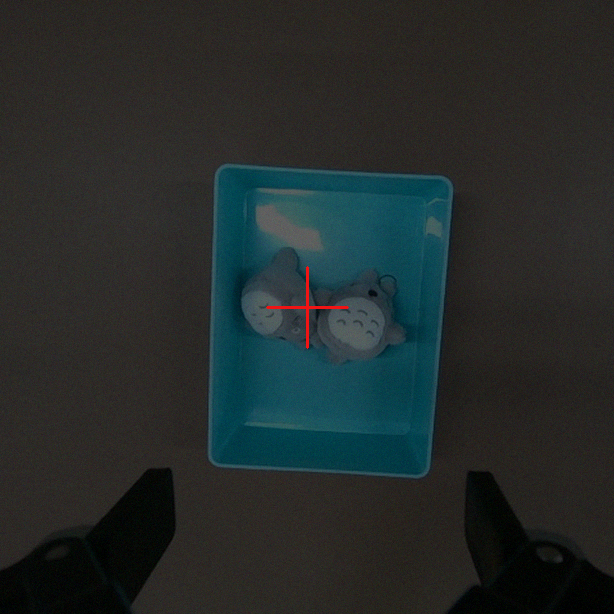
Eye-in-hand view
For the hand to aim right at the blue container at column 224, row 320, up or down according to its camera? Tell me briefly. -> Up, in the camera frame.
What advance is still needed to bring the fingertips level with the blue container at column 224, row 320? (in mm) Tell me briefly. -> 392 millimetres or so.
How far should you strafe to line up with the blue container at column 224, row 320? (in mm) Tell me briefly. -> 131 millimetres to the left.
